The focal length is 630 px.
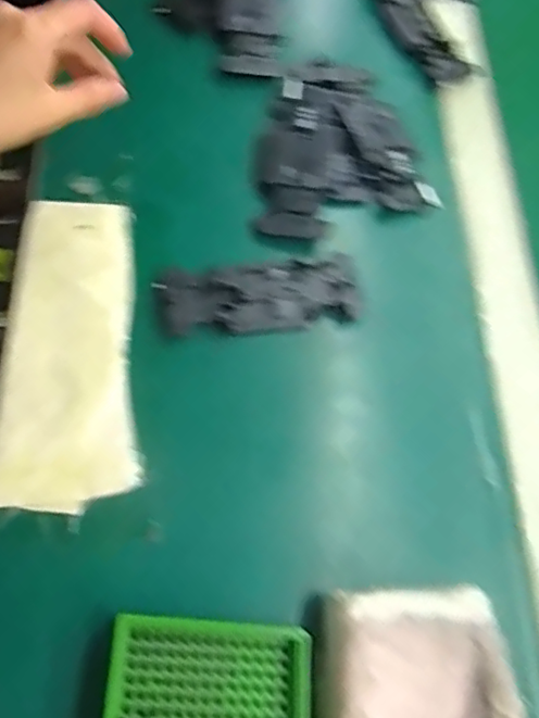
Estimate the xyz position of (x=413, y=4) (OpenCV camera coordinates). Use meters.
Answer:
(0.120, -0.296, 0.517)

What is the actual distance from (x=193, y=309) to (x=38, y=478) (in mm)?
130

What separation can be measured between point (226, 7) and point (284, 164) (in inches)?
5.81

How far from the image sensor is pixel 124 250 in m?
0.39

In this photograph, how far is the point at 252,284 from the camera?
0.40m

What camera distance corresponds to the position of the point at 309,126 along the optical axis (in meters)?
0.43

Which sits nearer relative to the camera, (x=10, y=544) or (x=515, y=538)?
(x=10, y=544)

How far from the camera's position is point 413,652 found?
1.054ft

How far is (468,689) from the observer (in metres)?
0.32

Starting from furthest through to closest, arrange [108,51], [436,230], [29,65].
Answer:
[436,230] > [108,51] > [29,65]

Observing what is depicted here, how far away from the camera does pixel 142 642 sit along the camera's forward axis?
0.31m

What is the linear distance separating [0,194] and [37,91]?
26.0 centimetres

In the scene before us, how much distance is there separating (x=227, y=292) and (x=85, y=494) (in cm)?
14.5

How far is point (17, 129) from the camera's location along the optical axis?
32.5cm

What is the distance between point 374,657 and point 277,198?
0.27 metres

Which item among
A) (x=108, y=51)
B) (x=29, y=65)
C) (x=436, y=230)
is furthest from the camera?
(x=436, y=230)

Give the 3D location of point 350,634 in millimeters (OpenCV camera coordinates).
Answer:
(37, 128, 316)

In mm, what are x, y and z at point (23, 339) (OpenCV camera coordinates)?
(-144, -12, 359)

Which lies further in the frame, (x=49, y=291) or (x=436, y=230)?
(x=436, y=230)

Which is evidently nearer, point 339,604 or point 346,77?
point 339,604

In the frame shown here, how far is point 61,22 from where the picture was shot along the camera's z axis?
313 millimetres

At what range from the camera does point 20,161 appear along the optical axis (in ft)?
1.88

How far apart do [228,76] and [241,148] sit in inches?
2.63
